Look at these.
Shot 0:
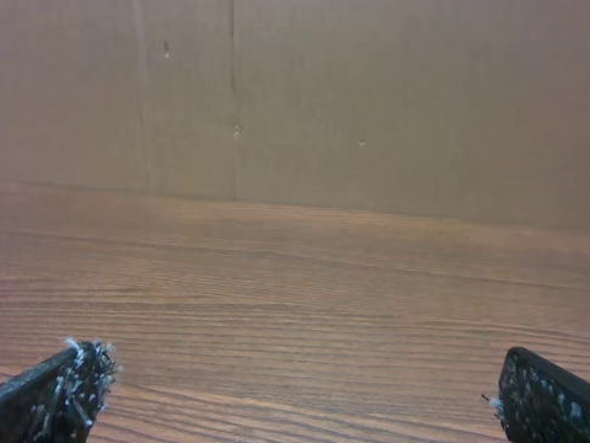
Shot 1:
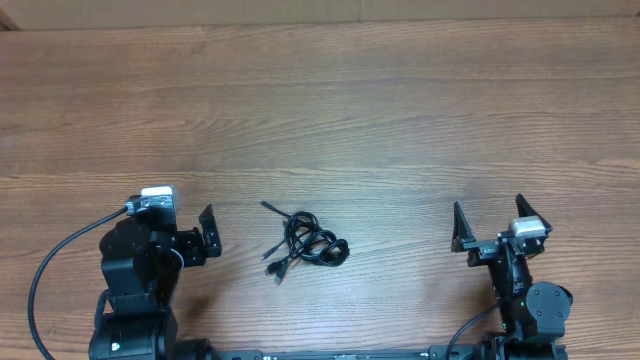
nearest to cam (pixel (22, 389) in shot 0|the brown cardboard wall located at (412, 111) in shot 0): pixel (22, 389) in shot 0
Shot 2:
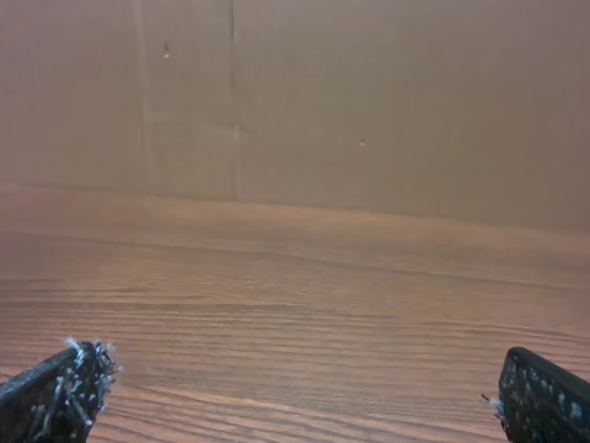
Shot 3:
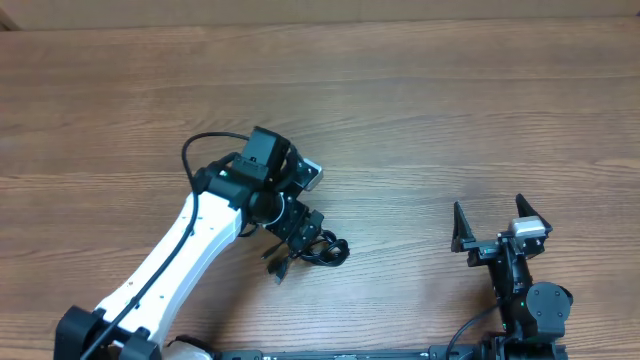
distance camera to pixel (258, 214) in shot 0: 60.7 cm
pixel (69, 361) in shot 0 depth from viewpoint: 8.2 cm
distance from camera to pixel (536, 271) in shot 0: 47.9 cm
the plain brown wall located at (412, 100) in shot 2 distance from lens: 55.6 cm
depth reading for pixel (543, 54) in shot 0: 50.8 cm
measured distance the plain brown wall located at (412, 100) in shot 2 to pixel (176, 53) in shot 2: 34.4 cm
